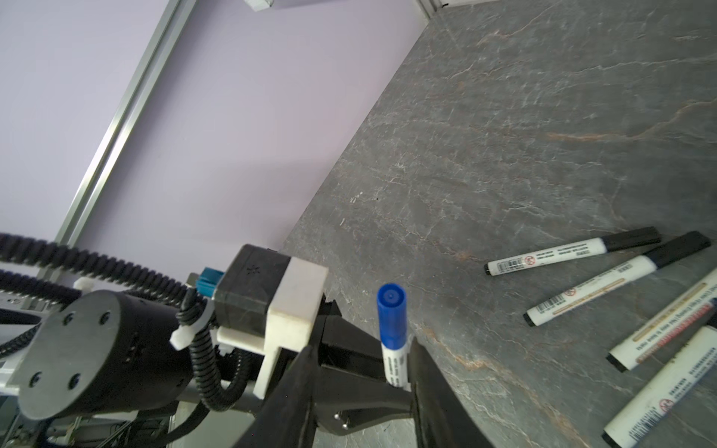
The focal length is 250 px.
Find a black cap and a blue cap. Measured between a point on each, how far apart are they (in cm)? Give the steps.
Black cap: pixel (641, 237), depth ~ 20.9 cm
Blue cap: pixel (392, 294), depth ~ 11.0 cm
Gap across the image ~ 21.9 cm
Depth gap = 20.9 - 11.0 = 9.9 cm
Distance = sqrt(gap across the image**2 + depth gap**2) = sqrt(21.9**2 + 9.9**2) = 24.0 cm
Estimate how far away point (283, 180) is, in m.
0.642
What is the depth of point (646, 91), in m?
0.249
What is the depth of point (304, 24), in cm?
51.7
